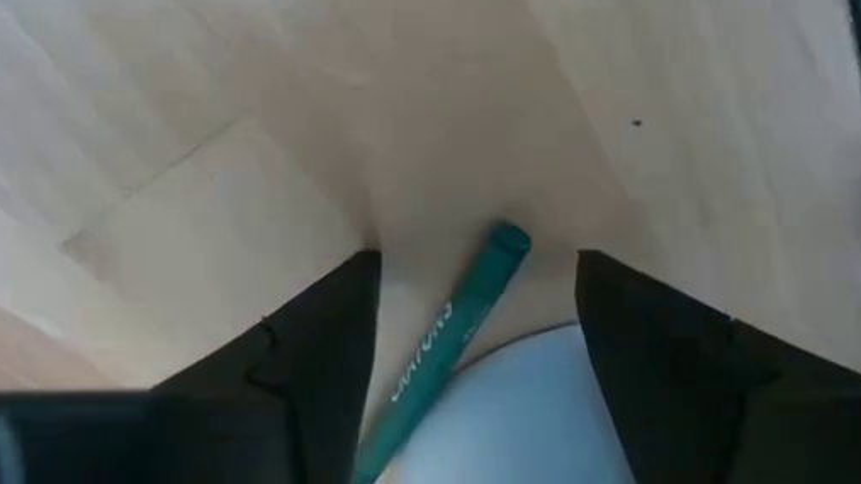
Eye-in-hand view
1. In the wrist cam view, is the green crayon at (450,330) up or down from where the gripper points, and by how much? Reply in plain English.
Should be 0.9 centimeters down.
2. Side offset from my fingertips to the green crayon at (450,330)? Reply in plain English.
Approximately 0.6 centimeters to the left.
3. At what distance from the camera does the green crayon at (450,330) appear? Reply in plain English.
Close to 10.9 centimeters.
